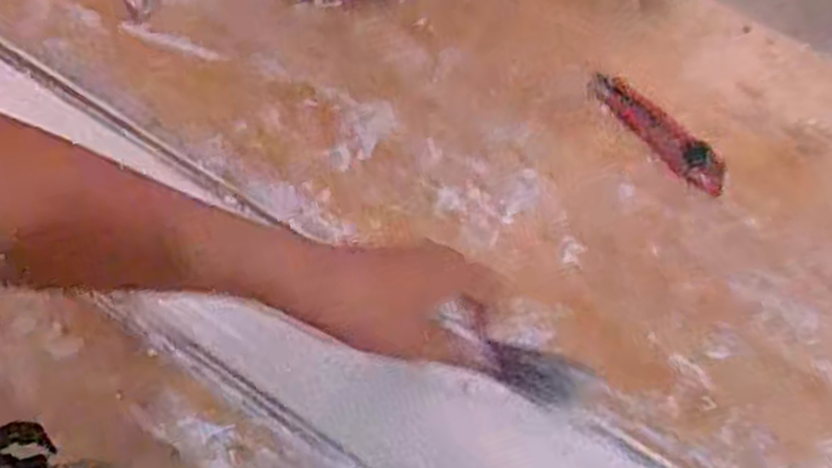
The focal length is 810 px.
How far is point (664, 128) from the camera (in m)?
0.698
